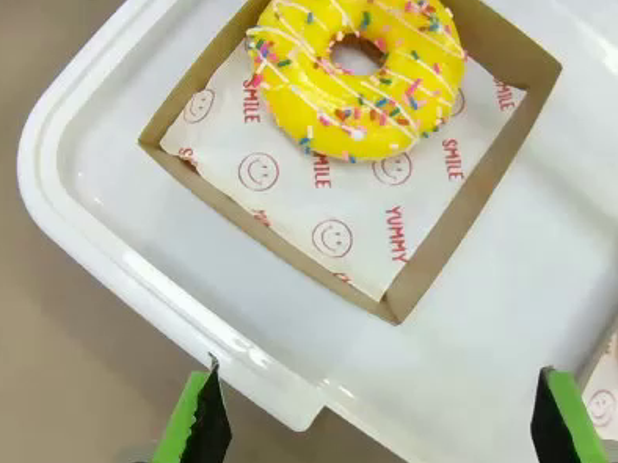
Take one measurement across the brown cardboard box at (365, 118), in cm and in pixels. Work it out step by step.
Actual size ~ 13.6 cm
Endpoints: (228, 22), (485, 202)
Apparent size = sqrt((485 - 228)**2 + (202 - 22)**2) = 314 px
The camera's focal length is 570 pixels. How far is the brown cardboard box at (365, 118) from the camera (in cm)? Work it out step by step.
Depth = focal length * actual size / apparent size = 570 * 13.6 / 314 = 24.7 cm
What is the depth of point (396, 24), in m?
0.235
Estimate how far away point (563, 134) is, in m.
0.274
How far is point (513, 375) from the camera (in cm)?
25.0
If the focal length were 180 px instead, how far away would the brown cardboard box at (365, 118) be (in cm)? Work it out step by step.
Depth = focal length * actual size / apparent size = 180 * 13.6 / 314 = 7.8 cm
